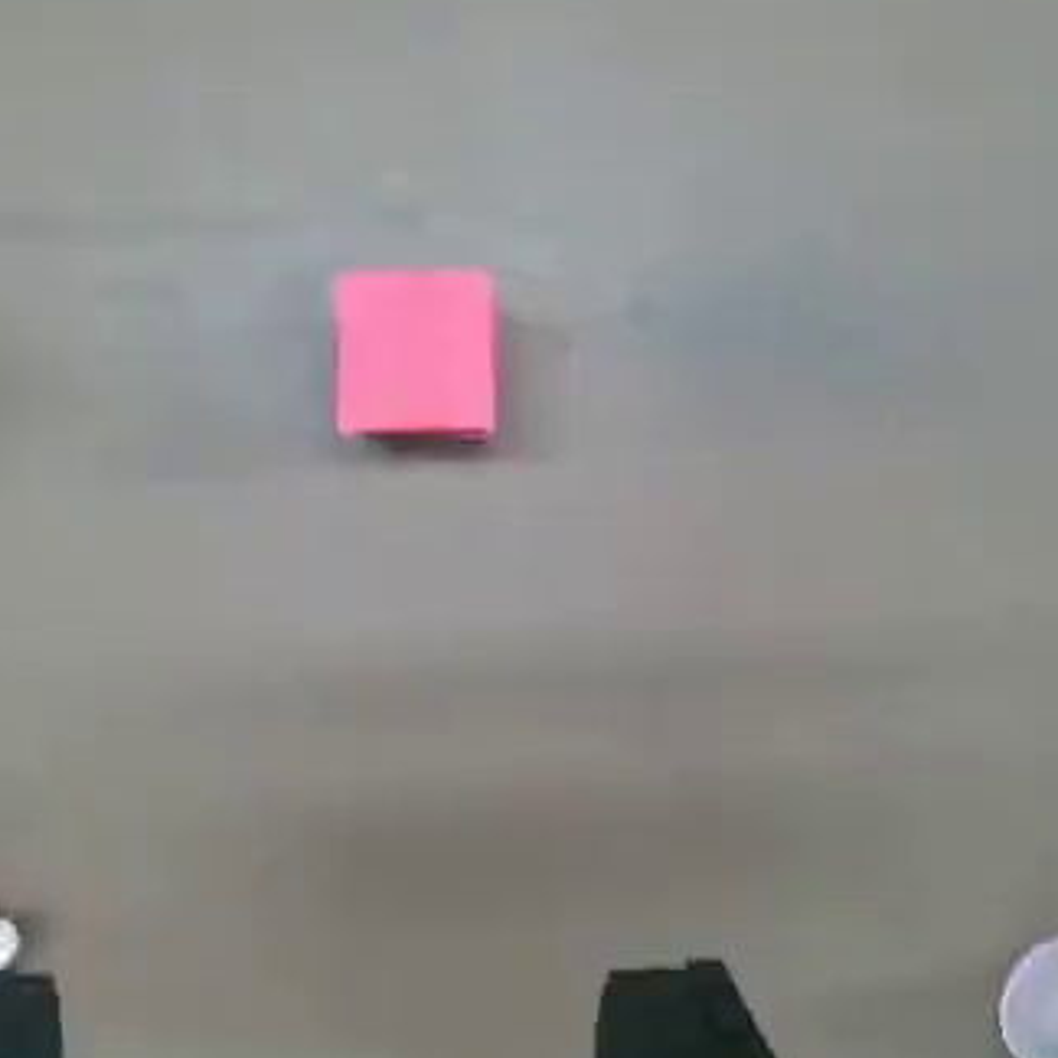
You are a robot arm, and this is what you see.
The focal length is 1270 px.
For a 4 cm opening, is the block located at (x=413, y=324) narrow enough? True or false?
False
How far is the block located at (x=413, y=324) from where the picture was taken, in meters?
0.481
